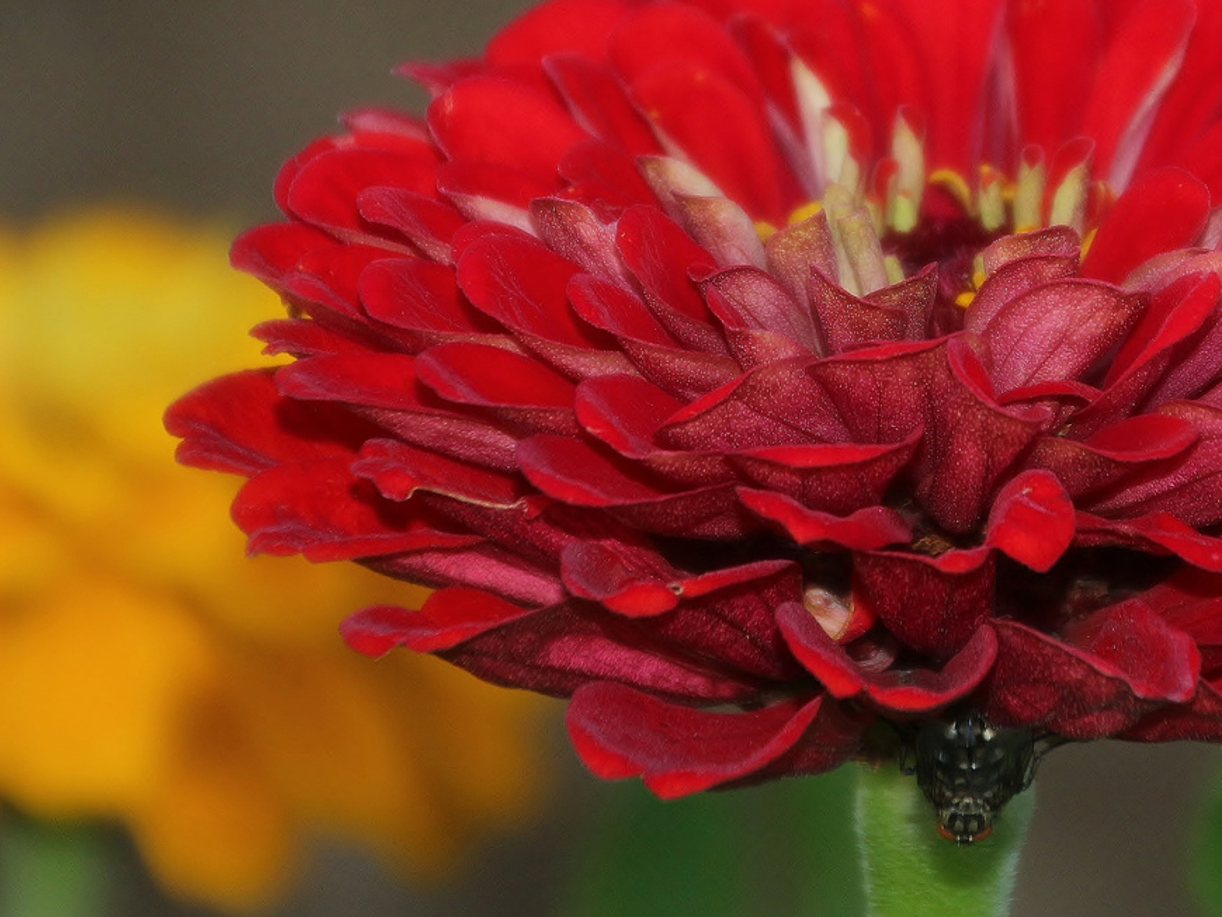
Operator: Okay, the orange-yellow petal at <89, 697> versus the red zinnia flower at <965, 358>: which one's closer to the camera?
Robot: the red zinnia flower
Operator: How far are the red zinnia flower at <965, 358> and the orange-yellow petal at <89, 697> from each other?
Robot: 7.0 centimeters
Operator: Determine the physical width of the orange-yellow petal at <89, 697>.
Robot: 1.4 centimeters
